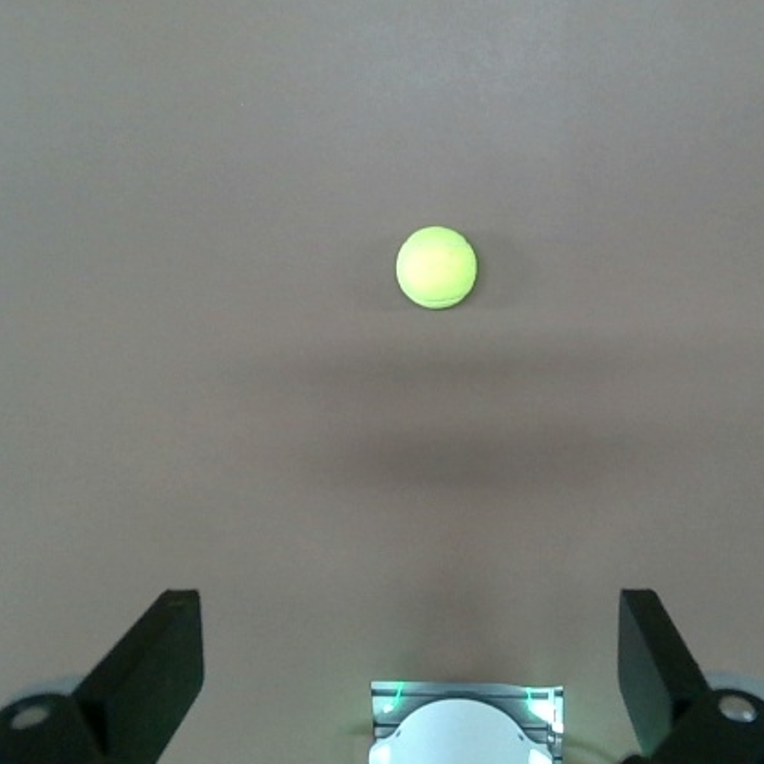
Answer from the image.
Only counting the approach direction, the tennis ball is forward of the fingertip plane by 39.7 centimetres.
